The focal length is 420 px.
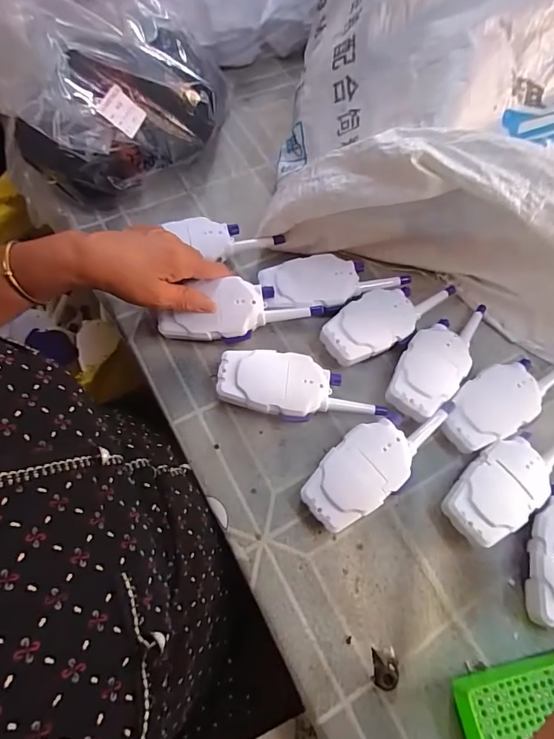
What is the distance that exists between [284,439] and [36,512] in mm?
235

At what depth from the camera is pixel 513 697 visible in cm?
33.2

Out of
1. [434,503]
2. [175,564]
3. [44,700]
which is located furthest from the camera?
[434,503]

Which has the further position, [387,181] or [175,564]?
[387,181]

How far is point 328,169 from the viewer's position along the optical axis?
39.6 cm

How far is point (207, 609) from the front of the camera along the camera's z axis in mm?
349

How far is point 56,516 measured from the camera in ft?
0.735

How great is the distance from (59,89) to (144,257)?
7.30 inches

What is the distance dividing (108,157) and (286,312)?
0.245 m

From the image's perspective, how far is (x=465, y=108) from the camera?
1.287 ft

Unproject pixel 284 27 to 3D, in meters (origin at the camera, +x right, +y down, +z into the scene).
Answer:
(0.011, -0.491, 0.601)

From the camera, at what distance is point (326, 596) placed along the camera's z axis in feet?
1.180

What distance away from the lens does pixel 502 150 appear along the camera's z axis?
1.146 feet

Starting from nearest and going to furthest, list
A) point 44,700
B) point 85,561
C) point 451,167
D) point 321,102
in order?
1. point 44,700
2. point 85,561
3. point 451,167
4. point 321,102

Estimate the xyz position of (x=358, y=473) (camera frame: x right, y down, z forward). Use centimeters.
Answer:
(7.2, 9.2, 37.1)

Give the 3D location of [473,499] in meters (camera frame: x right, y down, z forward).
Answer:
(0.172, 0.114, 0.367)

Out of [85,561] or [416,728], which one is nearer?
[85,561]

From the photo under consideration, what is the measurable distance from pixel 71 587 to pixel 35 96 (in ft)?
1.371

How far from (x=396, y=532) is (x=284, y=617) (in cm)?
12.3

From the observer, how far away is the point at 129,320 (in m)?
0.448

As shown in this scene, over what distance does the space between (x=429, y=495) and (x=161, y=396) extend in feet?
0.901

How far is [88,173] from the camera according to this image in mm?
437

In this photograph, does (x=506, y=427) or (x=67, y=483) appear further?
(x=506, y=427)
